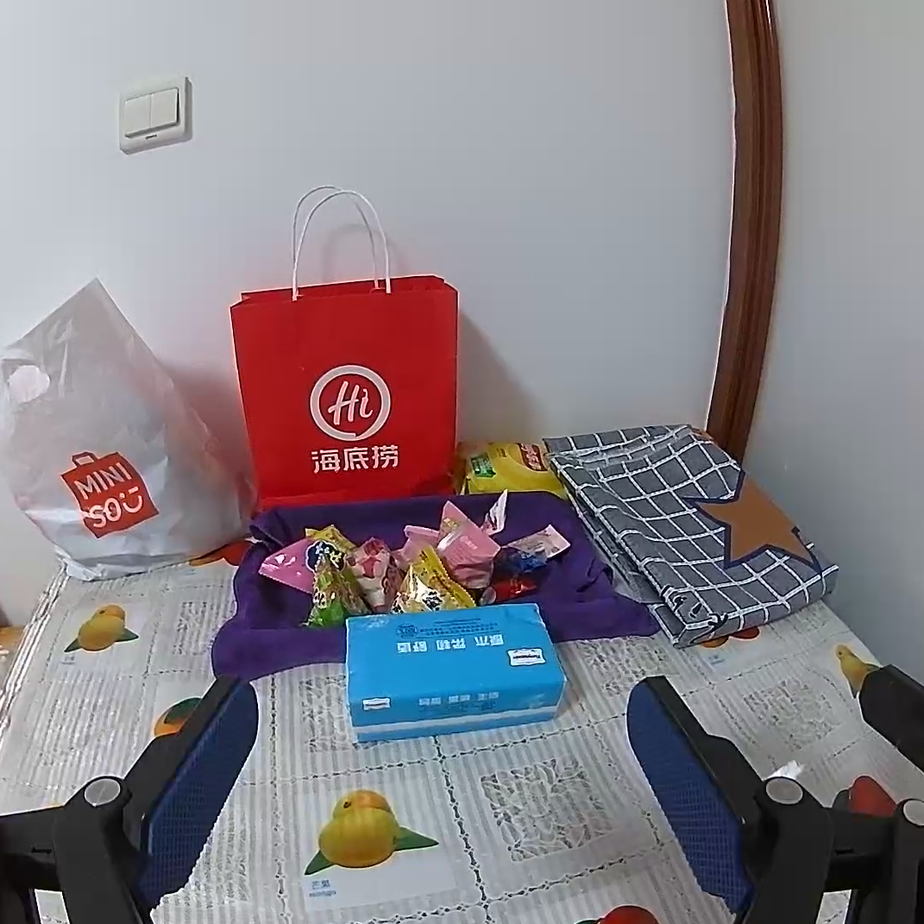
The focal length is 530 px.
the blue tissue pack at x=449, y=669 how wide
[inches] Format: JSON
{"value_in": 3.6}
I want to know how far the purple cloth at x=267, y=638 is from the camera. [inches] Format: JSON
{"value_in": 16.5}
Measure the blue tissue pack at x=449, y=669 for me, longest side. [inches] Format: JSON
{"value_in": 5.9}
